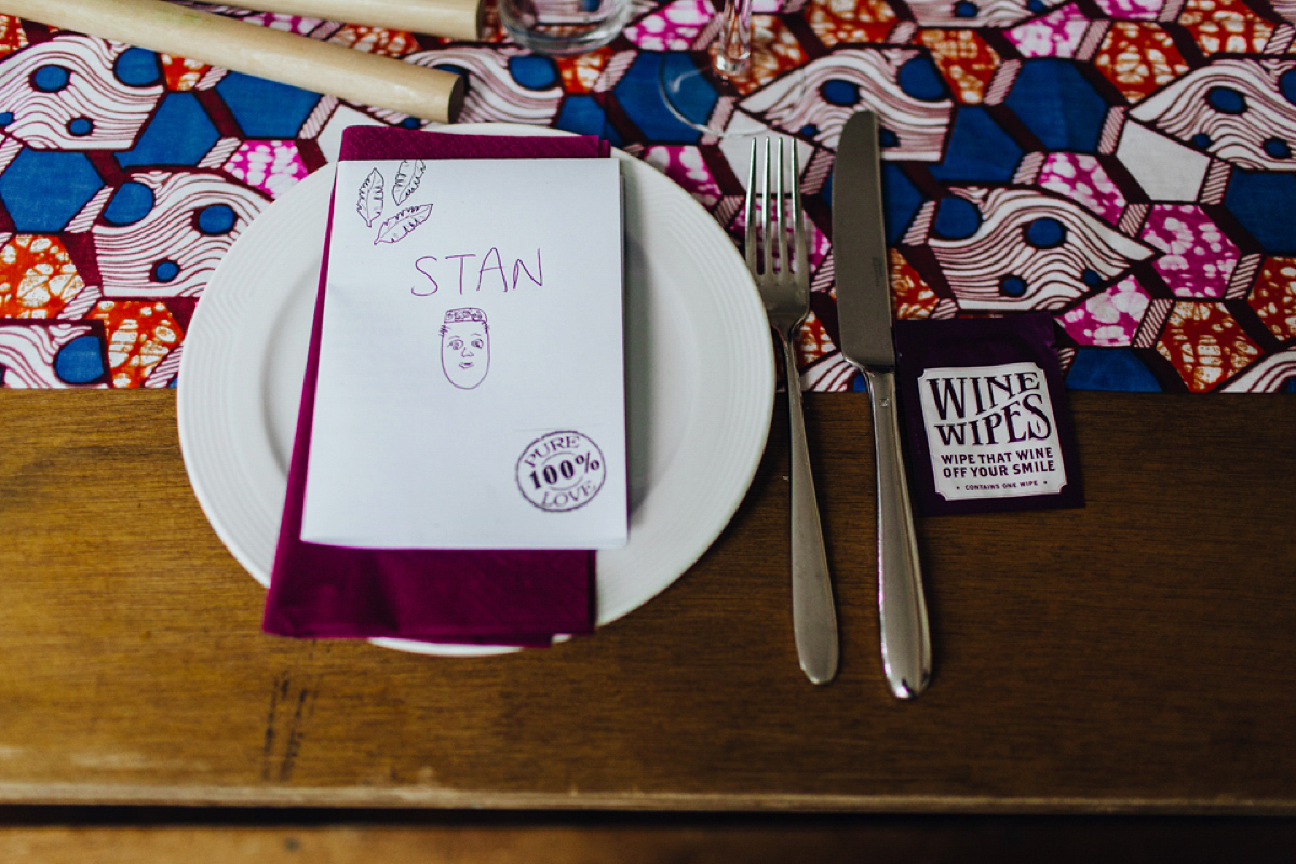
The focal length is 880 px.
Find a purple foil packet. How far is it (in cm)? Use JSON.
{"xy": [985, 416], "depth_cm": 35.5}
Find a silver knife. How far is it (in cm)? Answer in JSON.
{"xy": [879, 376], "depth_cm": 35.5}
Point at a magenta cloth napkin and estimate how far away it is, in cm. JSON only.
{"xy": [426, 574], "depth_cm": 30.8}
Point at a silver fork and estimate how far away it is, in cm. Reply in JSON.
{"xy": [786, 322], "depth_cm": 36.3}
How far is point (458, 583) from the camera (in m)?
0.307
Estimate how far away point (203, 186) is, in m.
0.394
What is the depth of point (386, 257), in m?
0.345
